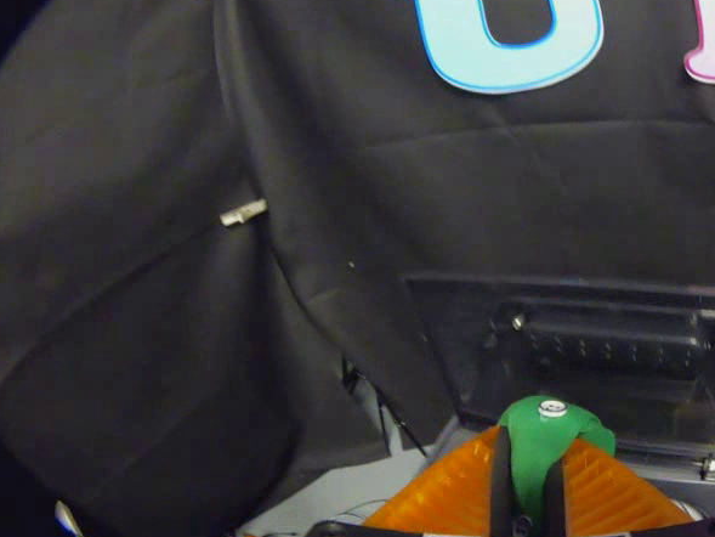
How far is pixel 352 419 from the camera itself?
4.067ft

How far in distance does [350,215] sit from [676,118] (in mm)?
643

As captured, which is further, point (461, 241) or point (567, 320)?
point (461, 241)

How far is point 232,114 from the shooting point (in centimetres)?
85.0

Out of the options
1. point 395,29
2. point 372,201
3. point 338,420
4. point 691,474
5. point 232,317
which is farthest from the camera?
point 338,420

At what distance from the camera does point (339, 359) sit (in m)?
1.125

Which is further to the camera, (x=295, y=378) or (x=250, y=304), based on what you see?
(x=295, y=378)

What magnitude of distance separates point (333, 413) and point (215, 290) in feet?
1.983

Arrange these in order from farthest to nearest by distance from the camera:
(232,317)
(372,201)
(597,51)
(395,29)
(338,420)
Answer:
(338,420)
(232,317)
(372,201)
(395,29)
(597,51)

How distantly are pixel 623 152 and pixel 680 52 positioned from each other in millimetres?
201

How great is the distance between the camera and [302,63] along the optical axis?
2.348 feet

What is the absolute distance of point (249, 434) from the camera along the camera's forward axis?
1085 mm

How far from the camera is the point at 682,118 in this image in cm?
37.5

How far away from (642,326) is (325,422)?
47.04 inches

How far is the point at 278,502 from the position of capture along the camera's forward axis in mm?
1284

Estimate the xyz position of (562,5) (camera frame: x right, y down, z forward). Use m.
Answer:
(0.236, -0.443, 0.399)

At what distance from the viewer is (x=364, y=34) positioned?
0.609m

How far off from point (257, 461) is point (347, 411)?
0.378 m

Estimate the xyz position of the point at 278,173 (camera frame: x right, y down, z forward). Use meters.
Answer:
(-0.196, -0.239, 0.885)

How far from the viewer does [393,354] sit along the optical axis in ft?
3.367

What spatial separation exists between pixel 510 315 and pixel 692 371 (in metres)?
0.153

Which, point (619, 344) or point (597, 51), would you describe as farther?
point (597, 51)

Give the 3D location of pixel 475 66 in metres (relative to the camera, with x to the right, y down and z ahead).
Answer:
(0.149, -0.362, 0.529)
